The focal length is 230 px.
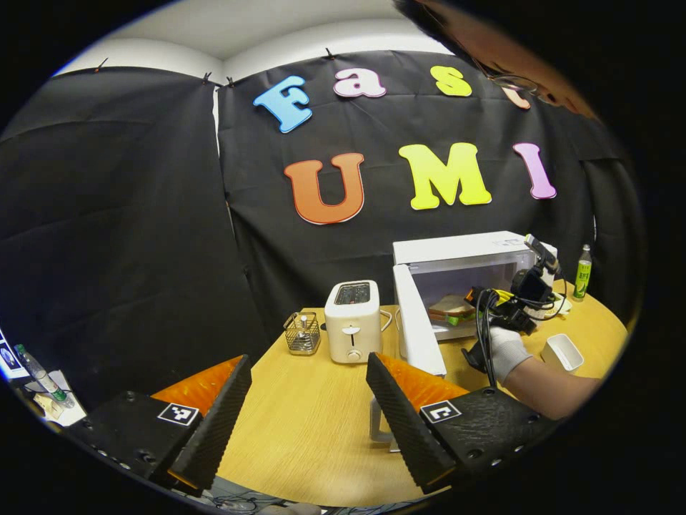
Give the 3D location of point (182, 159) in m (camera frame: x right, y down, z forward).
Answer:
(-0.543, -0.396, 0.583)

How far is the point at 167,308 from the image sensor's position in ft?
1.84

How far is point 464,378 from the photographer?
351mm

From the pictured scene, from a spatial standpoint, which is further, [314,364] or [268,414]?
[314,364]

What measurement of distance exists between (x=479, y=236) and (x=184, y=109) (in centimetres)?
115.5

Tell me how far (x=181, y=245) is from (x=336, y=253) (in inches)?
21.61

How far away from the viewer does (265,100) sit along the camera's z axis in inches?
28.98

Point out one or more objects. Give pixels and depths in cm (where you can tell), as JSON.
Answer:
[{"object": "worktop", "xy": [301, 423], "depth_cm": 30.2}, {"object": "toaster", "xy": [351, 321], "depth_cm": 45.2}, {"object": "microwave door", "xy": [419, 328], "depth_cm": 22.4}, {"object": "small wire basket", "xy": [302, 334]}]

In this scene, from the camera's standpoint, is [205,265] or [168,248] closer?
[168,248]

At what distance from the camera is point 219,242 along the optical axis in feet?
2.43

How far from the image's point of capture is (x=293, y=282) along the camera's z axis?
2.895 ft

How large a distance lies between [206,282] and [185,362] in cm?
35.1

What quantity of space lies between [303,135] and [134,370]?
3.767 feet

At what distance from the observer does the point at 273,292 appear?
34.87 inches

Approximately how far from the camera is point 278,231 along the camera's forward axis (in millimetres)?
826

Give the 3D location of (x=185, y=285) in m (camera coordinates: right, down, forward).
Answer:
(-0.520, 0.104, 0.625)

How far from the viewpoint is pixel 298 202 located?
0.82 m

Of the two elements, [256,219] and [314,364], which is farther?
[256,219]
